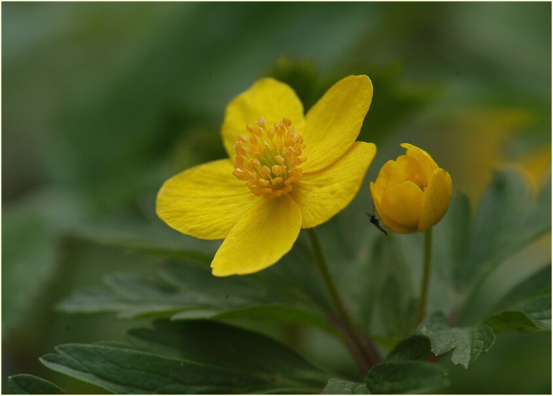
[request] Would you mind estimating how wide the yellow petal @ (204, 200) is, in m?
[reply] About 0.007 m.
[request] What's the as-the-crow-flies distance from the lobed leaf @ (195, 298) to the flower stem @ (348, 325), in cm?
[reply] About 1.5 cm.
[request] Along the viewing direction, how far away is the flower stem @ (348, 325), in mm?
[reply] About 98 mm.
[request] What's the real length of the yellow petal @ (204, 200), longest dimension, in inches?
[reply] About 0.4 in.
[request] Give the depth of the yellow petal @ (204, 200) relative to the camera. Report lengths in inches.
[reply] About 3.9 in.
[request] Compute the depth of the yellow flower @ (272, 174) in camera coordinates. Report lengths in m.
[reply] About 0.099 m.
